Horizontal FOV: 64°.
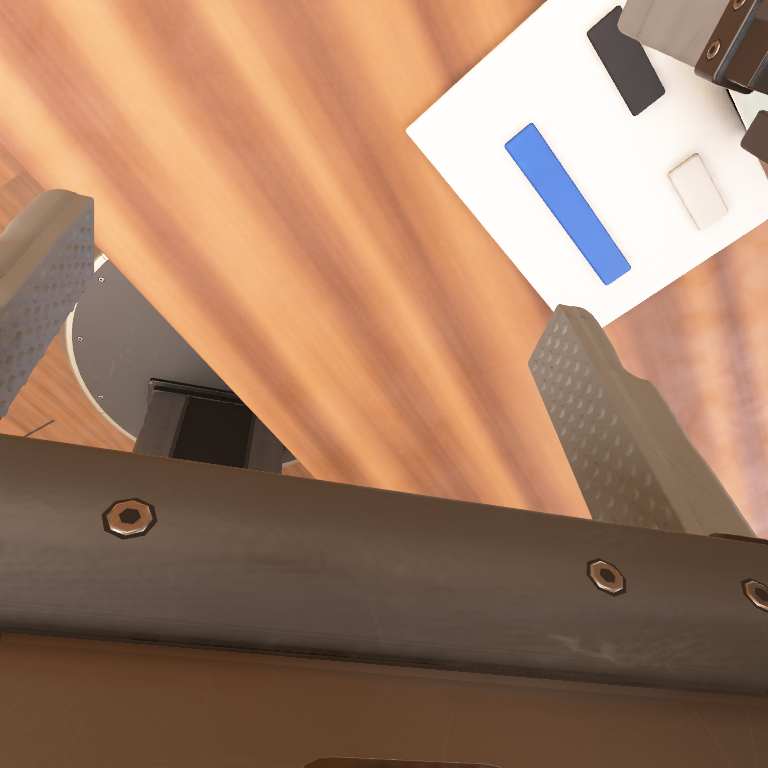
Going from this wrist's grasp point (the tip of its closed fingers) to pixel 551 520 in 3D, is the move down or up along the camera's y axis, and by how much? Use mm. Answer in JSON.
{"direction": "down", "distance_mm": 39}

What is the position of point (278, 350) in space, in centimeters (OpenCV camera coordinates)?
(-6.0, -1.9, 35.1)

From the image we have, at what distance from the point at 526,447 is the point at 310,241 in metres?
0.202

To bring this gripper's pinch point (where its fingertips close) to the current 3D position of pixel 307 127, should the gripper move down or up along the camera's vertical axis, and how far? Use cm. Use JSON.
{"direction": "up", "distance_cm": 9.3}

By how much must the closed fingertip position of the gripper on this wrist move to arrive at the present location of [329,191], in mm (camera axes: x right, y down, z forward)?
(-15, -70, 146)

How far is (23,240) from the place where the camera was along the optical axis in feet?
0.365

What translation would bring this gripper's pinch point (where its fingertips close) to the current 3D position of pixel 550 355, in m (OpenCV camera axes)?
(0.054, 0.016, 0.004)

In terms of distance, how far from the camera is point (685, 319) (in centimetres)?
35.6

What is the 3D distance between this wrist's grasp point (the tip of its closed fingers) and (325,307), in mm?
187

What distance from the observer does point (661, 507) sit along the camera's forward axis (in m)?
0.106

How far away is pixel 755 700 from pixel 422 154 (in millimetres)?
267

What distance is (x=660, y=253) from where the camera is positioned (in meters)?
0.325

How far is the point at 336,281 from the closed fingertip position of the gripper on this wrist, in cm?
17.9

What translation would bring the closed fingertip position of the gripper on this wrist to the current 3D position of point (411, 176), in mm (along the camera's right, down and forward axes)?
(25, -76, 144)

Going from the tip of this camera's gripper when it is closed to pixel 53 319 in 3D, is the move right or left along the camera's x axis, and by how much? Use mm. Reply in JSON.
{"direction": "left", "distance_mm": 53}

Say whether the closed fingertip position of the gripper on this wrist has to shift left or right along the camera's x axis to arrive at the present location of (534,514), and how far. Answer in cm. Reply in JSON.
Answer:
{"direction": "right", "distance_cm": 3.0}

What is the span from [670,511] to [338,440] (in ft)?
0.996

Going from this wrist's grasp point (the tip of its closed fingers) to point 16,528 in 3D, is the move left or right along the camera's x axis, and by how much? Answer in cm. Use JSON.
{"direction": "left", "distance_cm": 2.0}

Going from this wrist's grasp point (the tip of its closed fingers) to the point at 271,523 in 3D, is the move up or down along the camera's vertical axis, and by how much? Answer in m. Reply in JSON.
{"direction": "down", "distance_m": 0.037}

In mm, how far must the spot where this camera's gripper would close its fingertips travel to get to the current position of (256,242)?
175
